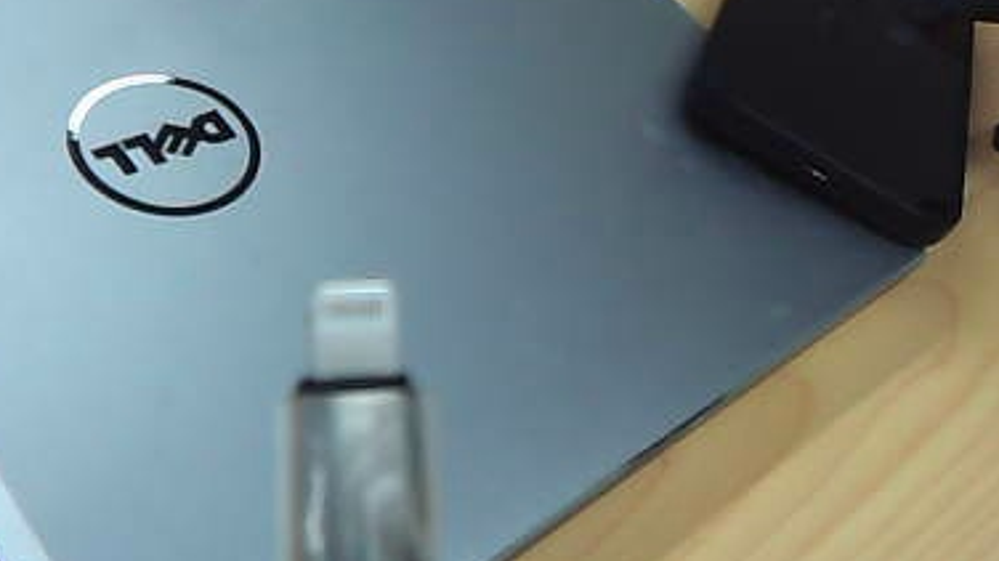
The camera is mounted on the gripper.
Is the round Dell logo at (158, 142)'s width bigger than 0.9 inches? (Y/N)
Y.

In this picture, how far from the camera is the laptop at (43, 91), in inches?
Approx. 10.2 inches.

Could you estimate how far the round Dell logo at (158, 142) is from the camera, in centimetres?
Approx. 26.1 centimetres.

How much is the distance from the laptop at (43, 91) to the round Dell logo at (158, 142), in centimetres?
Approx. 2.6 centimetres.

